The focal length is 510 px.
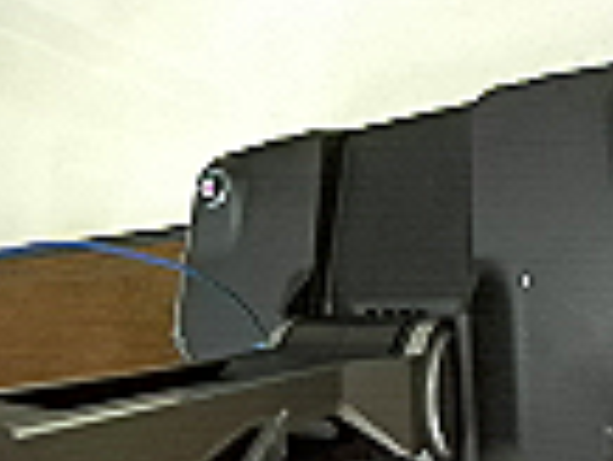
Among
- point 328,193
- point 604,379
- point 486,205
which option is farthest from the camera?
point 328,193

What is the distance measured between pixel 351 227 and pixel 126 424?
43.8 cm

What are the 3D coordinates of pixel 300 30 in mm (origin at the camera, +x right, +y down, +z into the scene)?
(-10, -401, 1018)

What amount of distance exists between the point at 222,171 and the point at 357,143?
19.0 cm

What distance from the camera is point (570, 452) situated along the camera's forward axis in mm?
393

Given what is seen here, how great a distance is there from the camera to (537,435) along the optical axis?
0.408m

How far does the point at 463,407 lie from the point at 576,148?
0.823ft

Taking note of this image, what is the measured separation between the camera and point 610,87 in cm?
42.7

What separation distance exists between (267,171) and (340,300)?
0.662 ft

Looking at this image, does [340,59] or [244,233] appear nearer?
[244,233]

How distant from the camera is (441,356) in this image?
408 mm

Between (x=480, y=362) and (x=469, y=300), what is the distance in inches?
2.28

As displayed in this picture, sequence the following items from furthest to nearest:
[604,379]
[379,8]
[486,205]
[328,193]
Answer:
[379,8]
[328,193]
[486,205]
[604,379]

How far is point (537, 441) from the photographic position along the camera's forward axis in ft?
1.335

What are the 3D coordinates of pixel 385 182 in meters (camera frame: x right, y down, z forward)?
(0.095, -0.058, 0.606)

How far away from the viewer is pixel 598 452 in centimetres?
38.0

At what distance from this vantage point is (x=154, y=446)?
20.8 cm

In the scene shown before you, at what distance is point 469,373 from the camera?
0.415m

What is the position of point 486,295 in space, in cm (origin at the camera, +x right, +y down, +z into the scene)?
(16.6, 6.0, 45.5)

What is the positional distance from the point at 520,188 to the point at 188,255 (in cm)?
45.9

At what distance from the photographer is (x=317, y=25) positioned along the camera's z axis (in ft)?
3.260

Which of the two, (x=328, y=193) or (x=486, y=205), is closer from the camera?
(x=486, y=205)
